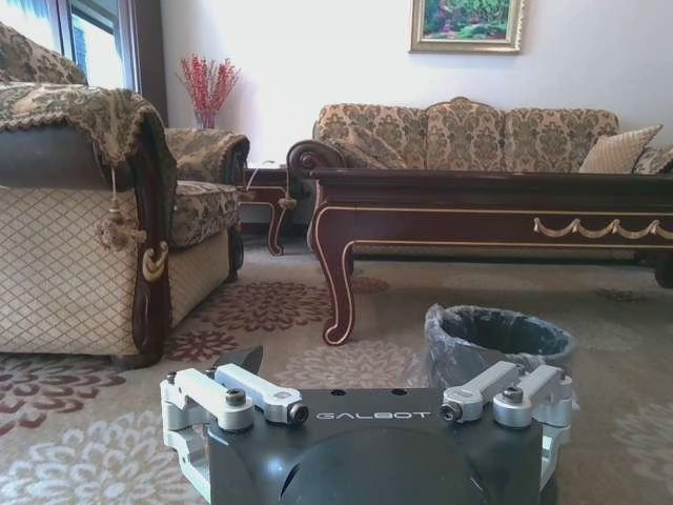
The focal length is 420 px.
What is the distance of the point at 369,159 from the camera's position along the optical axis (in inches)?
91.69

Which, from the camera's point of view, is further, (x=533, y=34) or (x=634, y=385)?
(x=533, y=34)

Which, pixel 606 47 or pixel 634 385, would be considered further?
pixel 606 47

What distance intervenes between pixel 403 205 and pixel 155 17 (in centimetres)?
268.4

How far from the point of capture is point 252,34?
295.6 cm

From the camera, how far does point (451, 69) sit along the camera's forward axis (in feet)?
9.795

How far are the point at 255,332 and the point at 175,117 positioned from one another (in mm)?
2386

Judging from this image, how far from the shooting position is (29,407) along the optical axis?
2.841 feet

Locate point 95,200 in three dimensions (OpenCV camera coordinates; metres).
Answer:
(-0.531, -0.125, 0.900)

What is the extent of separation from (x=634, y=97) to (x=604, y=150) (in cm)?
85.0

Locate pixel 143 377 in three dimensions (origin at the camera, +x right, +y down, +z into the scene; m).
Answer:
(-0.475, 0.292, 1.007)

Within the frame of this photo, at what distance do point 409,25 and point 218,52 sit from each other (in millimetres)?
1386

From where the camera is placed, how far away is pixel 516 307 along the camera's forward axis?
157.4cm

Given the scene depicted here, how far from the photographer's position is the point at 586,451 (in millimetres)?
763

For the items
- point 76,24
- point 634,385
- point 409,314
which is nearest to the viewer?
point 634,385

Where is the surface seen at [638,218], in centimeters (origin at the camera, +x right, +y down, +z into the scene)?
(82.5, -10.8, 112.7)

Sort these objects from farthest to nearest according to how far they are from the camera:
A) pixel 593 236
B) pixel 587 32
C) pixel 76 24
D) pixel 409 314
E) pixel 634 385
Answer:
pixel 587 32 → pixel 76 24 → pixel 409 314 → pixel 593 236 → pixel 634 385

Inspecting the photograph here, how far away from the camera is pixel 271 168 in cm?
229.7

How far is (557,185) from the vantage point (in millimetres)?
1093

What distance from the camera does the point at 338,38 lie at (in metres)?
2.952

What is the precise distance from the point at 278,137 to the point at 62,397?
2.506m

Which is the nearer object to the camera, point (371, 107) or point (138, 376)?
point (138, 376)

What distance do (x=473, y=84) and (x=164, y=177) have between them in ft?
8.660
